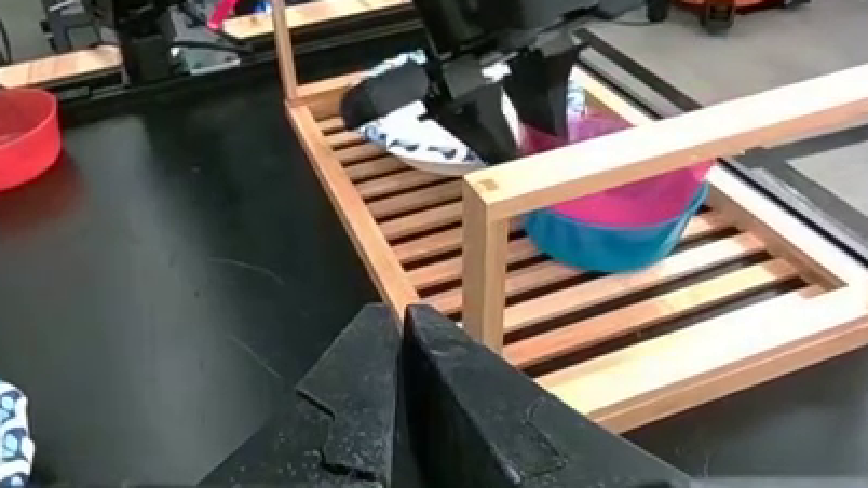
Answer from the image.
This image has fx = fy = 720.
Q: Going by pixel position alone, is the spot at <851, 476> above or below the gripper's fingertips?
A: below
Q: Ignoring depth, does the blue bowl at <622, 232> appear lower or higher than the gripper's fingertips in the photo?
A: higher
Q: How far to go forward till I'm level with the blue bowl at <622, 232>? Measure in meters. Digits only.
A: 0.257
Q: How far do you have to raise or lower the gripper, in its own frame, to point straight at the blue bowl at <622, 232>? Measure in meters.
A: 0.081 down
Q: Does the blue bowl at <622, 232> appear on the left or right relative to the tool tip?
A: right
